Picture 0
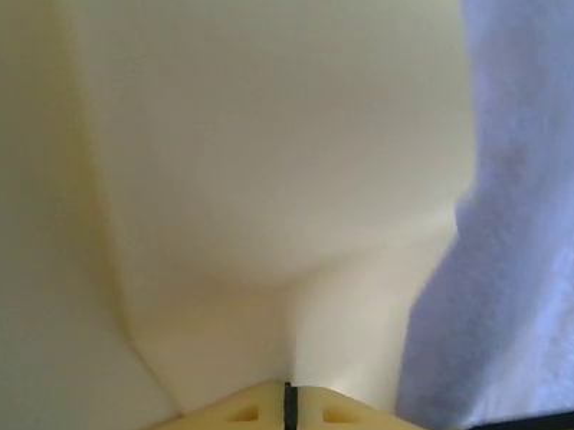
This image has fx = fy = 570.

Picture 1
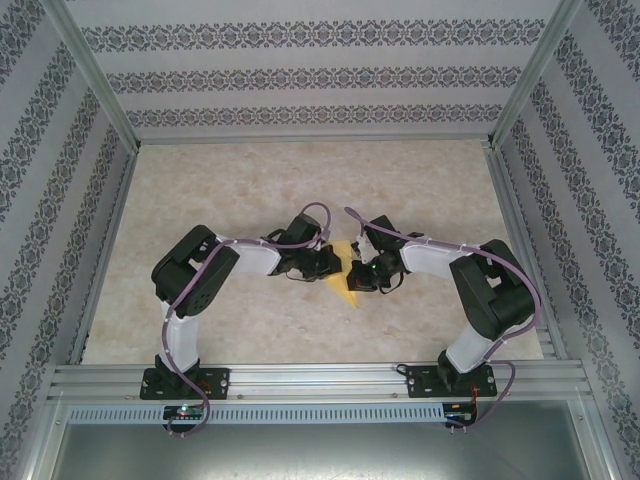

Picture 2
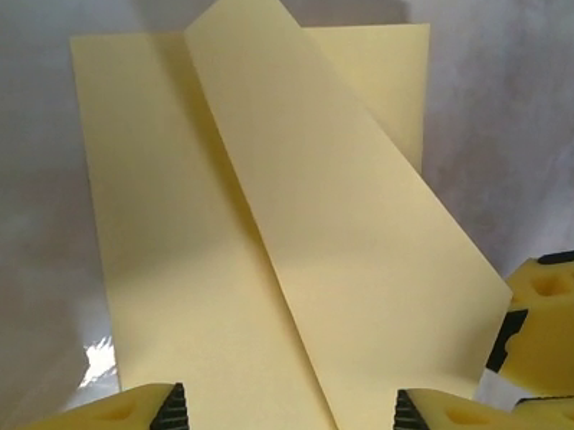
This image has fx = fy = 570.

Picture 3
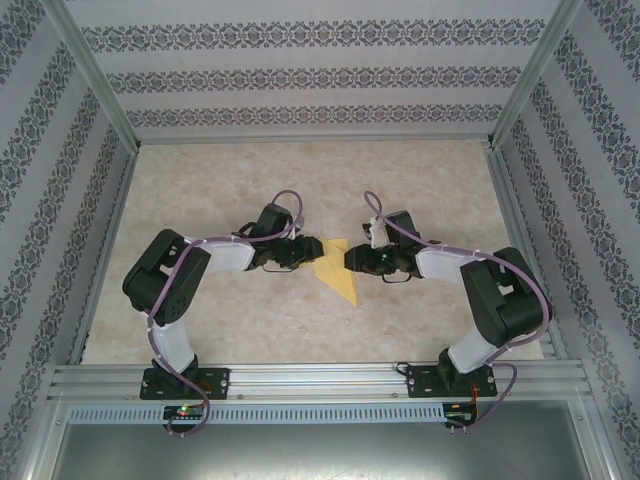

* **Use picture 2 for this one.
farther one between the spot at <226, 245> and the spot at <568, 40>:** spot at <568, 40>
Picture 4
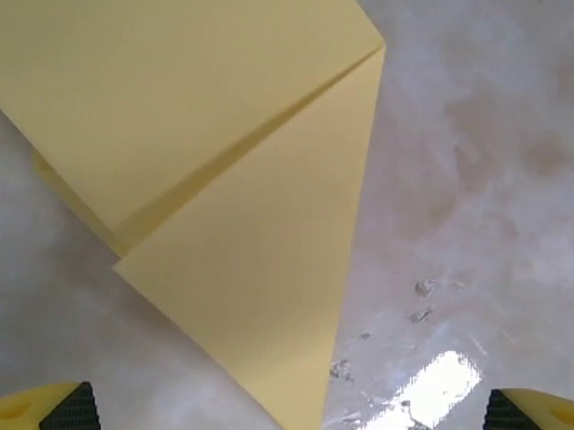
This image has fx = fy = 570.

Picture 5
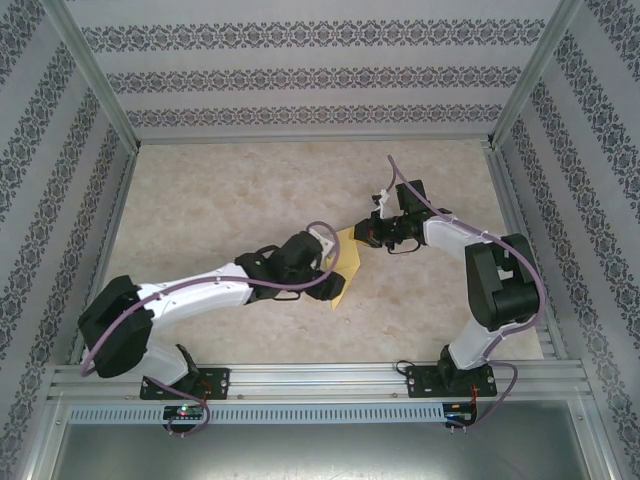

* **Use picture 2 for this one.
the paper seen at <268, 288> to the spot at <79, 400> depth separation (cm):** 3.2
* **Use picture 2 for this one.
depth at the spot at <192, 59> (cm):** 10.3
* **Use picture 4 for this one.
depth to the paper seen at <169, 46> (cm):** 14.7
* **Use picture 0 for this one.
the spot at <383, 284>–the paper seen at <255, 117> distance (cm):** 5.1
